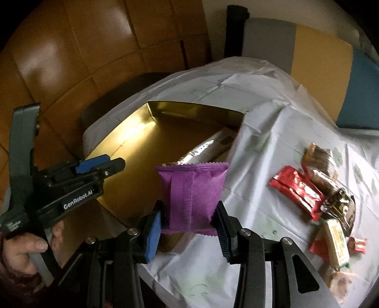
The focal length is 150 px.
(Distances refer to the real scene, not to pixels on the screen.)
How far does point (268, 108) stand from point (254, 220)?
30.7 cm

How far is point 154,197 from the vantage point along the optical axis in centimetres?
24.5

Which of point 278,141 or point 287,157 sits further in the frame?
point 278,141

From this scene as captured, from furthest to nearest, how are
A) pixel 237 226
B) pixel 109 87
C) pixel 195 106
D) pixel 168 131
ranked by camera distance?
pixel 109 87 → pixel 168 131 → pixel 195 106 → pixel 237 226

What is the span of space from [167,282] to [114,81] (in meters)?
1.045

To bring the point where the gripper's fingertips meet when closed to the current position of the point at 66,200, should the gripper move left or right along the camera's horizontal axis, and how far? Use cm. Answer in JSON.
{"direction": "left", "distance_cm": 9.8}

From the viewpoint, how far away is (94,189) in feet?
0.364

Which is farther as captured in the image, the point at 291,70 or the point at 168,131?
the point at 291,70

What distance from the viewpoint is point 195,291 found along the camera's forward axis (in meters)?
0.143

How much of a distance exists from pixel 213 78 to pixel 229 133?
334 millimetres

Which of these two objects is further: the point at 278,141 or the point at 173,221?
the point at 278,141

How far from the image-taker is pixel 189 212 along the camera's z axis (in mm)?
99

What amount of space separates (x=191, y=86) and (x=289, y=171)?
0.433 m

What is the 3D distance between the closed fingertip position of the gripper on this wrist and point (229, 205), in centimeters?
10.6

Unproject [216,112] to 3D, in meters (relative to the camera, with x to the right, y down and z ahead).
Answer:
(0.061, -0.113, 0.295)

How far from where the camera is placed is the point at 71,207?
8.8 cm

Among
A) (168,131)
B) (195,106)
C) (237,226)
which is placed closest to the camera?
(237,226)

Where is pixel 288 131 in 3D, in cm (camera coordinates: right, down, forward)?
(23.8, -8.1, 28.0)

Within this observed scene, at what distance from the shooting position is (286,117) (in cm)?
30.7

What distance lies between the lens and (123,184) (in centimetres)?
27.4

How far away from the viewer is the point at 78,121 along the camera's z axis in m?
0.706

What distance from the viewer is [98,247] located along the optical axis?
0.209 ft

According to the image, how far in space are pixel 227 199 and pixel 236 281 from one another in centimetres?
12.7

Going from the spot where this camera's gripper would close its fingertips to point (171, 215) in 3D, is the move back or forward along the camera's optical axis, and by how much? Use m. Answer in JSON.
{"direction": "back", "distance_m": 0.029}

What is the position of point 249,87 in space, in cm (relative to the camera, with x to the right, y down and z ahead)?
(22.1, -28.6, 44.3)

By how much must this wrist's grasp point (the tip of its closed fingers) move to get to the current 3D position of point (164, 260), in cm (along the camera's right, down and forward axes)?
(-3.6, 10.2, 4.9)

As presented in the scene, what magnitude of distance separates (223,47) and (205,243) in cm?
153.8
